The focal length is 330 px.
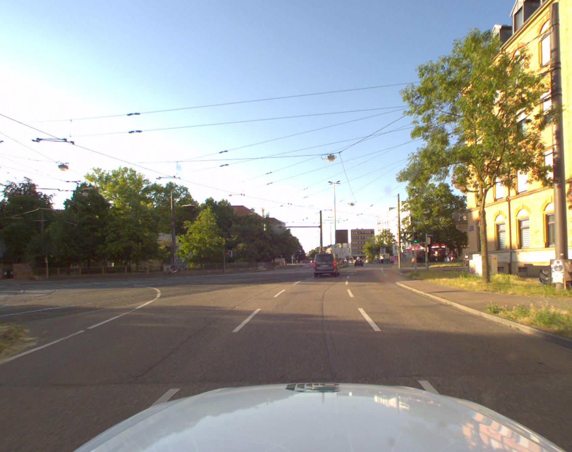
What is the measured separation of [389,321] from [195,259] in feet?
137

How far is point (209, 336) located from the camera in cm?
631

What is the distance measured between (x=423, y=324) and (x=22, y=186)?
273 feet

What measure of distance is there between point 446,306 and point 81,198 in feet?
145

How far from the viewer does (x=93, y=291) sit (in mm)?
18026

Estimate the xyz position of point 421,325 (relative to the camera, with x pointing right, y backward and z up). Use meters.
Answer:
(2.97, -6.77, -2.16)

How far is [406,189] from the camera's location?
17502 mm

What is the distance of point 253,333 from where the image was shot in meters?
6.49

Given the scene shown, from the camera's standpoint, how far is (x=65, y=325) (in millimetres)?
7806

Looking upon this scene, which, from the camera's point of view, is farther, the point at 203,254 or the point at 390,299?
the point at 203,254

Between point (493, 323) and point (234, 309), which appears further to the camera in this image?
point (234, 309)

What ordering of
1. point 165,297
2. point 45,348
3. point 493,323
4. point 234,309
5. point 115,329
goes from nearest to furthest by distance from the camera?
point 45,348, point 493,323, point 115,329, point 234,309, point 165,297

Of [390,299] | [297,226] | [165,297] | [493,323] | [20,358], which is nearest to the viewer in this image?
[20,358]

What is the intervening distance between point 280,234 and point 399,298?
6431 cm

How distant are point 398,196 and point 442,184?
30.1 m

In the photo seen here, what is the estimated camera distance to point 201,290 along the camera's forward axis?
628 inches

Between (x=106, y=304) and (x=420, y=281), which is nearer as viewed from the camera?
(x=106, y=304)

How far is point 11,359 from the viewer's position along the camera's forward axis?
526 centimetres

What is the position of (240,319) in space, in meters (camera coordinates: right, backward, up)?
(-1.11, -8.02, -2.31)

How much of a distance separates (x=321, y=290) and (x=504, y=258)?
1549 cm

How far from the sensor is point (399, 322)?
23.3ft

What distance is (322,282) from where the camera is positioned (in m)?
19.0

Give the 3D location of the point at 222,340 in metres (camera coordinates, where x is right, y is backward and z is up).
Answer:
(-1.18, -6.03, -2.13)
